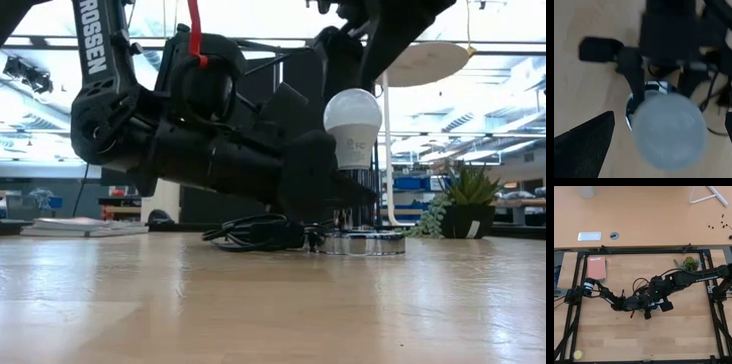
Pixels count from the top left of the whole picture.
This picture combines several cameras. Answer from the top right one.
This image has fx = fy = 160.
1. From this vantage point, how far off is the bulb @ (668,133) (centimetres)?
About 12.3 centimetres from the camera.
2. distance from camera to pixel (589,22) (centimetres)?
Pixel (589,22) sits about 26.3 centimetres away.
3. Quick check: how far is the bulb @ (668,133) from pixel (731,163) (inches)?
~9.0 inches
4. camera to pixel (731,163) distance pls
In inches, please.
Looks like 10.9 inches.
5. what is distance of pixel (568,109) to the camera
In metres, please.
Roughly 0.263 metres from the viewpoint.
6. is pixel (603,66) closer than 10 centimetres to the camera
No.
